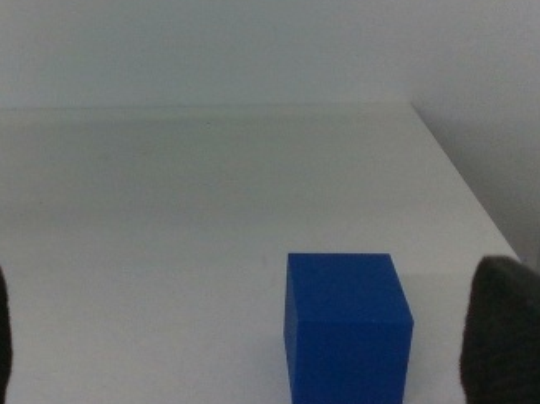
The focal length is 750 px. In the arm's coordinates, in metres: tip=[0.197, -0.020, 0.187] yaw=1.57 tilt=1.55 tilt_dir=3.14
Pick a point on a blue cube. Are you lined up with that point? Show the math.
Blue cube: at (347, 325)
Going straight down, the gripper lands: below the picture
Error right in the picture ~ 0.054 m
Error up in the picture ~ 0.160 m
Picture right, in the arm's axes = (cos(yaw), sin(yaw)) = (cos(1.57), sin(1.57)) = (0.001, 1.000)
Picture up, in the arm's axes = (-sin(yaw), cos(yaw)) = (-1.000, 0.001)
Move = error right * picture right + error up * picture up = 0.054 * (0.001, 1.000) + 0.160 * (-1.000, 0.001) = (-0.160, 0.054) m
New position = tip + move = (0.197, -0.020) + (-0.160, 0.054) = (0.037, 0.034) m
Length of the move = sqrt((-0.160)**2 + 0.054**2) = 0.169 m
Lined up (within 0.02 m)? 0.169 >= 0.02, so no
